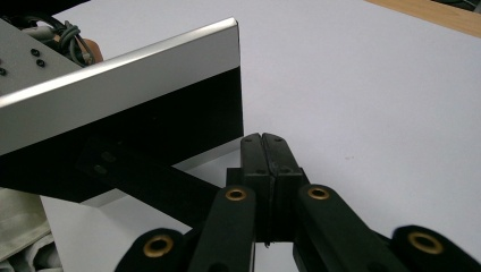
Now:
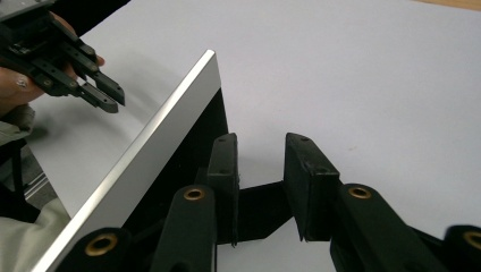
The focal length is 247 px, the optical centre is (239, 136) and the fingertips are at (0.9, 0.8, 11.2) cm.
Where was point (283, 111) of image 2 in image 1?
[282, 109]
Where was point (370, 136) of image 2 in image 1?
[370, 148]
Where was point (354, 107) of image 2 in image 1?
[357, 116]
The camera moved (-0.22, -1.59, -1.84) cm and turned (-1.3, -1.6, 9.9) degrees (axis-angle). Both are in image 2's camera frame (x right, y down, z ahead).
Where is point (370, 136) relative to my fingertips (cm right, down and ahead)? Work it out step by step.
In image 1: (370, 148)
Lens distortion: small
With the camera's turn undone = (370, 148) rotated by (1.3, 1.6, -9.9) degrees = (379, 119)
Parallax in y = 119 − 136 = -17 px
Pixels from centre = 119 − 136 = -17 px
Depth = (focal length × move down − pixels from centre × move ahead) ÷ parallax = (247 × (-1.59) − (-17) × (-1.84)) ÷ (-17) = (-392.73 − 31.28) ÷ (-17) = -424.01 ÷ (-17) = 24.9 cm
Right of the camera = (x − centre x) × depth ÷ focal length = (370 − 239) × 24.9 ÷ 247 = 13.2 cm
Down from the camera = (y − centre y) × depth ÷ focal length = (136 − 136) × 24.9 ÷ 247 = 0.0 cm
From the fingertips = (right, down, depth) − fingertips = (13.2, 0.0, 24.9) − (0.9, 0.8, 11.2) = (12.3, -0.8, 13.7) cm
Is that point where the fingertips would close? no
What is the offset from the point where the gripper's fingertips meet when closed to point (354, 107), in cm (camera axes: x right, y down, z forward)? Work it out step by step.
In image 1: (357, 116)
Lens distortion: small
With the camera's turn undone = (357, 116) rotated by (1.3, 1.6, -9.9) degrees = (360, 89)
Parallax in y = 89 − 107 = -18 px
Pixels from centre = 89 − 136 = -47 px
Depth = (focal length × move down − pixels from centre × move ahead) ÷ parallax = (247 × (-1.59) − (-47) × (-1.84)) ÷ (-18) = (-392.73 − 86.48) ÷ (-18) = -479.21 ÷ (-18) = 26.6 cm
Right of the camera = (x − centre x) × depth ÷ focal length = (354 − 239) × 26.6 ÷ 247 = 12.4 cm
Down from the camera = (y − centre y) × depth ÷ focal length = (107 − 136) × 26.6 ÷ 247 = -3.1 cm
From the fingertips = (right, down, depth) − fingertips = (12.4, -3.1, 26.6) − (0.9, 0.8, 11.2) = (11.5, -3.9, 15.4) cm
Is that point where the fingertips would close? no
